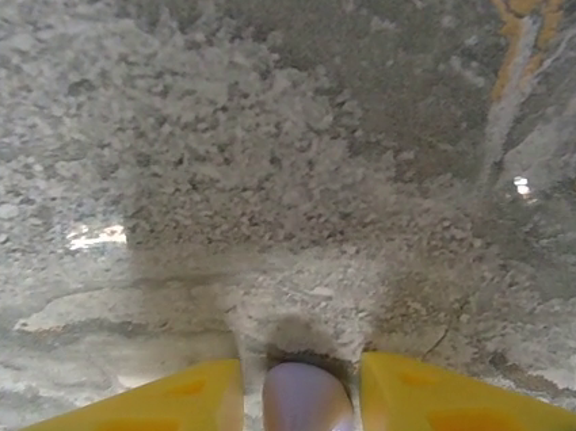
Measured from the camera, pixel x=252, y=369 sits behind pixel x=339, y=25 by 3.5cm.
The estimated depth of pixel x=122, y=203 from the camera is 7.6cm.
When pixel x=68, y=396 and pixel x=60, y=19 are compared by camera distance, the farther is pixel x=68, y=396.
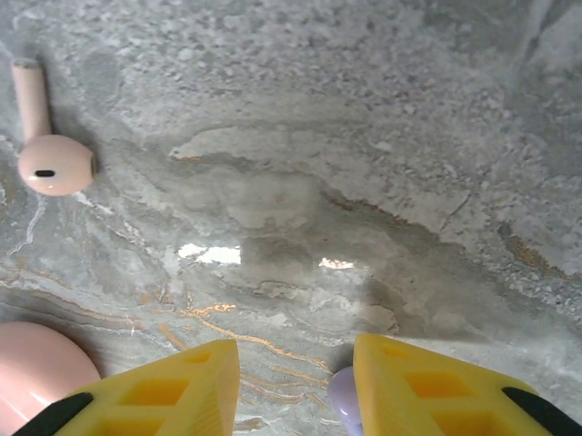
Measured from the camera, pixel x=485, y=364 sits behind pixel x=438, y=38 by 3.0cm.
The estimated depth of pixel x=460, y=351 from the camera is 9.7cm.
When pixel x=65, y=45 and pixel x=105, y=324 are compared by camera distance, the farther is pixel x=105, y=324.
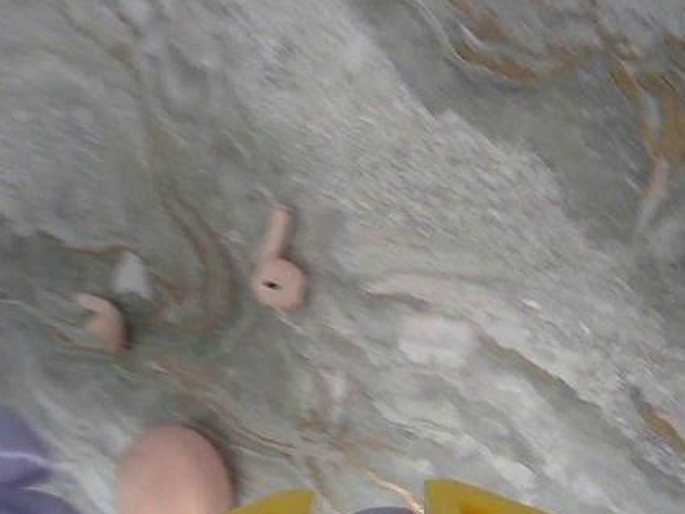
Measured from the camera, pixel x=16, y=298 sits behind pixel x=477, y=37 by 12.1cm.
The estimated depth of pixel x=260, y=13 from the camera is 21.9cm.
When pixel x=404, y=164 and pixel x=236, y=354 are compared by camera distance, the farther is pixel x=236, y=354.
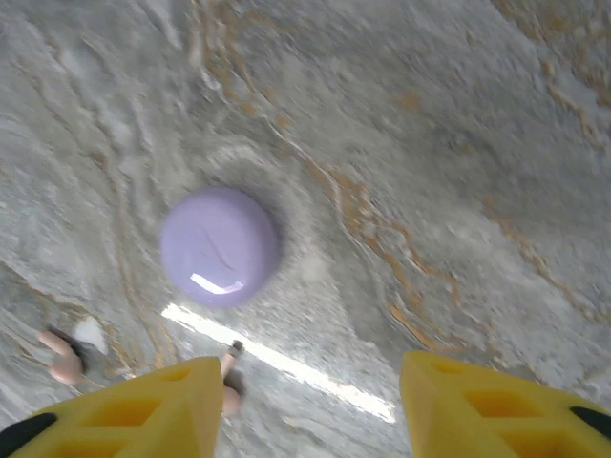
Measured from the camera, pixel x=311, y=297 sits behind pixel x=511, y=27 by 3.5cm.
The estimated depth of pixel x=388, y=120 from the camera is 13.8cm.
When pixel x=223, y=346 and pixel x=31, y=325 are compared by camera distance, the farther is pixel x=31, y=325.
